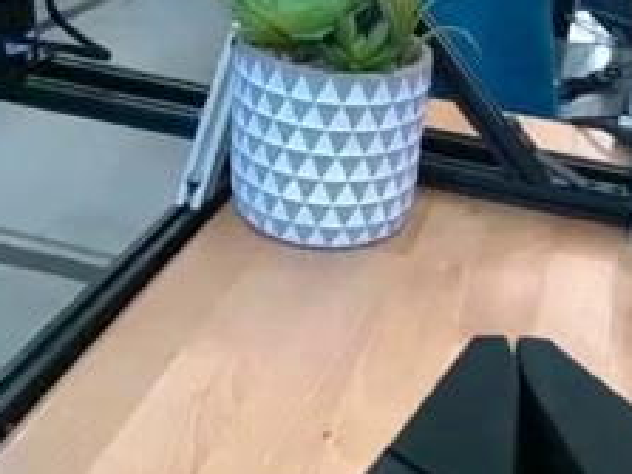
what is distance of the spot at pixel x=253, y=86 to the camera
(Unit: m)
0.597 metres
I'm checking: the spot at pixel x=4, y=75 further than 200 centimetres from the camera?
no
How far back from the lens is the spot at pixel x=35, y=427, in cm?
46.8 centimetres
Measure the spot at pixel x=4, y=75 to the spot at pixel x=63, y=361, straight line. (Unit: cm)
38.0 centimetres
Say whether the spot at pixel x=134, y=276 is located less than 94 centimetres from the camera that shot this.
yes
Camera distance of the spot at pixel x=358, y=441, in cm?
46.6 centimetres
